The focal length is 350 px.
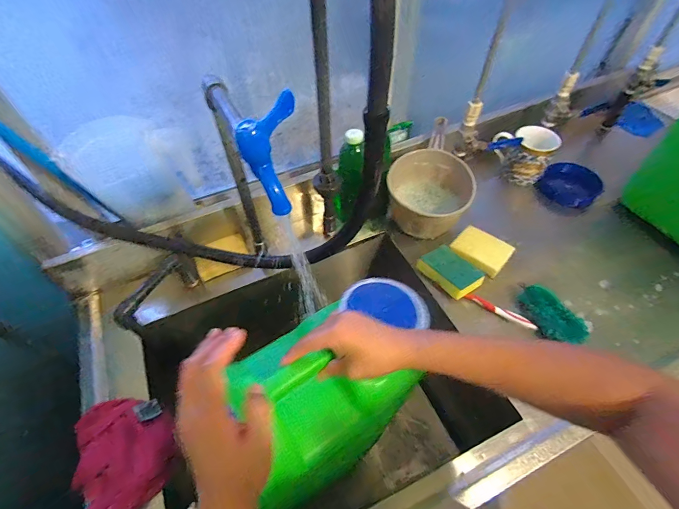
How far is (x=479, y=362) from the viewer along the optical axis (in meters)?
0.354

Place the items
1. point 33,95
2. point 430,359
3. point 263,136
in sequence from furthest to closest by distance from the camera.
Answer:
point 33,95
point 430,359
point 263,136

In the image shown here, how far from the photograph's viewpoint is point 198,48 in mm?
607

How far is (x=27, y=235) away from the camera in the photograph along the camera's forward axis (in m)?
0.601

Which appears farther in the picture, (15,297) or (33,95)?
(15,297)

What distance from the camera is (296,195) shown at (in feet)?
2.449

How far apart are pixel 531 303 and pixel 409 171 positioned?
0.362 metres

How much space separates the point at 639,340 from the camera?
59.0 cm

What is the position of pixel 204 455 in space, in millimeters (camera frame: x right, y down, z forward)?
(-105, 158, 266)

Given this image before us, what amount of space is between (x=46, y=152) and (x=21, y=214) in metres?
0.125

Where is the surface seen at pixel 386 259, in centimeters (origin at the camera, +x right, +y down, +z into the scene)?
(10.4, 1.4, 76.6)

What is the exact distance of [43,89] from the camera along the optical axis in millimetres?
555

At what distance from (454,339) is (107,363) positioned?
0.576 meters

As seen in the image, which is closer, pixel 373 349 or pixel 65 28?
pixel 373 349

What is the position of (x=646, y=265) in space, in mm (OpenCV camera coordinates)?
(607, 24, 699)

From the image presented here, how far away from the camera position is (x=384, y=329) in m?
0.388

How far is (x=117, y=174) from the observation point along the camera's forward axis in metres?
0.615

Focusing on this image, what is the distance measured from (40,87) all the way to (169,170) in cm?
20.8

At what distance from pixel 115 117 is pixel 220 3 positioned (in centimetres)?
25.7

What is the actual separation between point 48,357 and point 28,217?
11.59 inches

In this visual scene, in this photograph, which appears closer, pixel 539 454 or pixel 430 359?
pixel 430 359

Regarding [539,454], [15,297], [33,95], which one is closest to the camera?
[539,454]

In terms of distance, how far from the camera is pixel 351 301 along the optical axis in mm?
464
